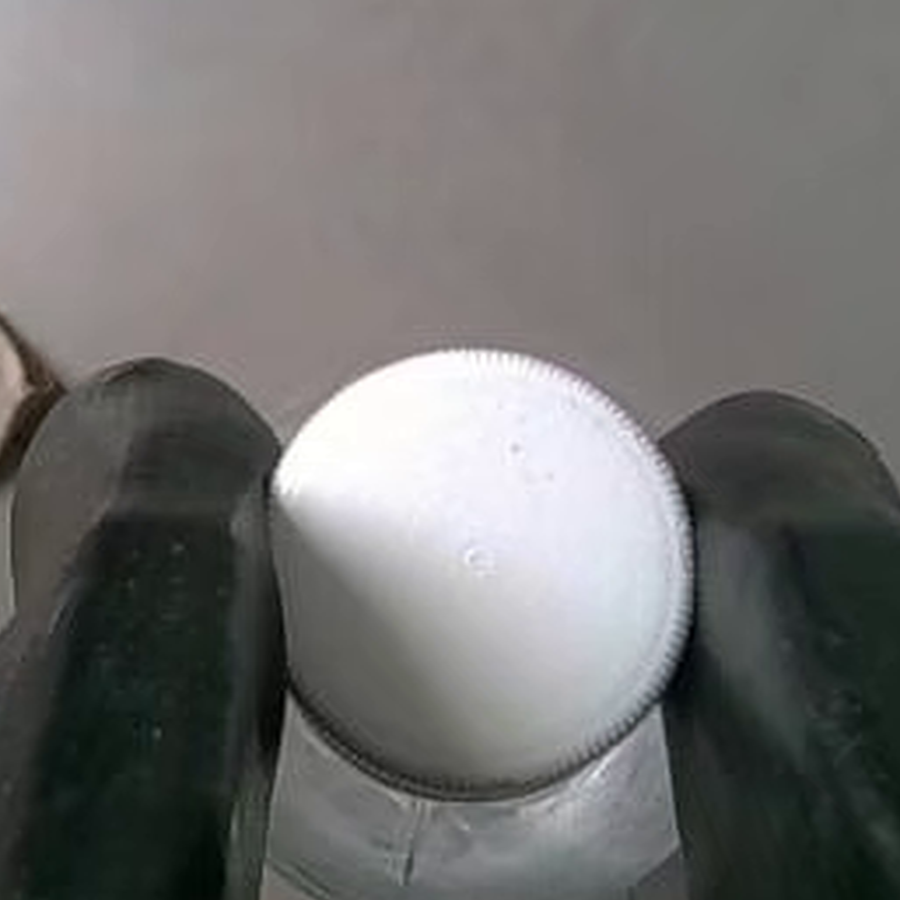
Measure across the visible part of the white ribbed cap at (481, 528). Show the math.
Actual span ~ 2.7 cm
Edges: (481, 351), (481, 793)
Span in the image = 793 - 351 = 442 px
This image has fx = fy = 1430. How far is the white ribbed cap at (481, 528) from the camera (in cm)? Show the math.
Depth = focal length * actual span / span in the image = 1430 * 2.7 / 442 = 8.7 cm
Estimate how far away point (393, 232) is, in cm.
65.6
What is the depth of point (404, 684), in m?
0.084
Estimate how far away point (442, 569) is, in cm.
8.5
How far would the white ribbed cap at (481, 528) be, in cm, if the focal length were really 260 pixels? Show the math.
Depth = focal length * actual span / span in the image = 260 * 2.7 / 442 = 1.6 cm
